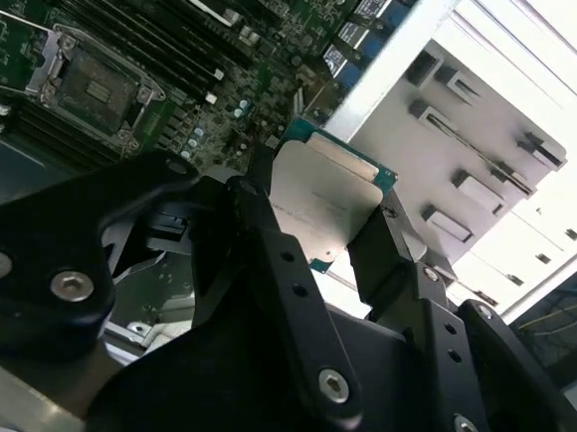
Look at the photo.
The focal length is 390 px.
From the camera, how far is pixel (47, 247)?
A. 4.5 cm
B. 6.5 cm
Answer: B. 6.5 cm
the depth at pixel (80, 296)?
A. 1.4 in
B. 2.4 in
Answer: B. 2.4 in
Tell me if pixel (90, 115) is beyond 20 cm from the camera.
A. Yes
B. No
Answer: A. Yes
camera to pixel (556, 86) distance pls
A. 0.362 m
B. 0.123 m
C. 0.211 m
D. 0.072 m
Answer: A. 0.362 m
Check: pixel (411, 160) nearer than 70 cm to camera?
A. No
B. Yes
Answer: B. Yes
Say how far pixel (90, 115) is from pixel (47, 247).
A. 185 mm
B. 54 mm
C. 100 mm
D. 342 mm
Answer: D. 342 mm
